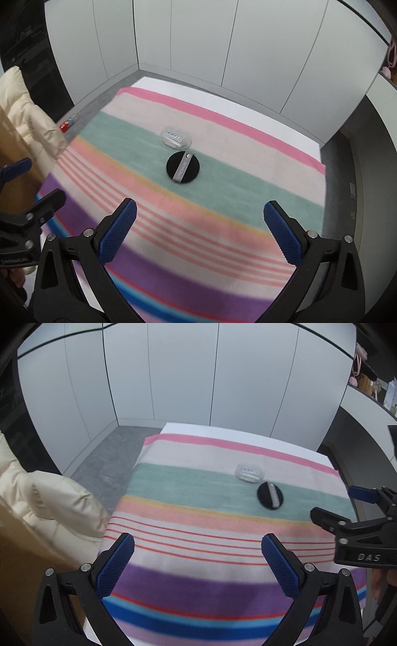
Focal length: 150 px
Input: Between pixel column 238, row 194 and pixel column 72, row 117, what's closest to the camera?
Output: Pixel column 238, row 194.
Input: Given the white table located at column 236, row 104 and pixel column 85, row 77, return the one closer to the camera.
Output: The white table located at column 236, row 104.
Input: What distance separates the label located at column 176, row 137 from the camera? Roughly is fine.
Output: Approx. 26 cm.
Input: whether the grey strap located at column 183, row 168 is farther from the viewer than pixel column 297, row 48
Output: Nope.
Input: The striped cloth located at column 223, row 199 and pixel column 192, row 86: which one is nearer to the camera?
Output: The striped cloth located at column 223, row 199.
